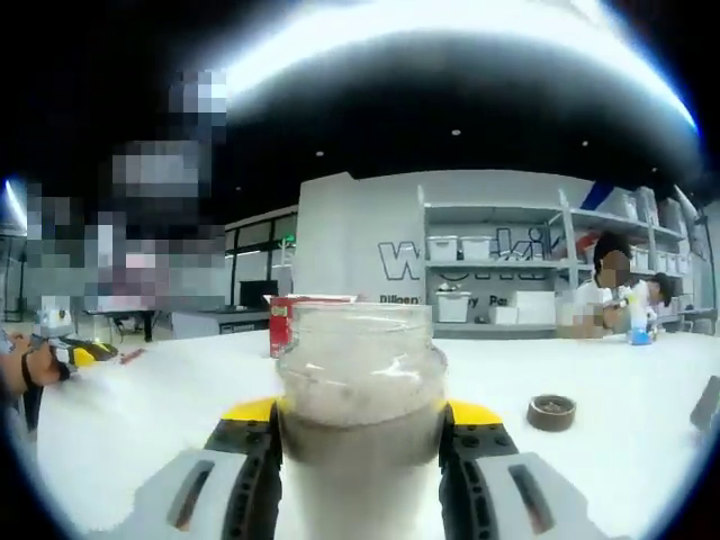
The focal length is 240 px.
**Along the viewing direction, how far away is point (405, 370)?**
Around 7.6 cm

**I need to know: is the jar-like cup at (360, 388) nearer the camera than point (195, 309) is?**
Yes

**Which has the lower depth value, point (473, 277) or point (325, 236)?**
Point (473, 277)

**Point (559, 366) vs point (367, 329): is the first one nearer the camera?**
No

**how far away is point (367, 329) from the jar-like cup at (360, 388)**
Around 2.0 cm

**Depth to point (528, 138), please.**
Around 169.9 cm

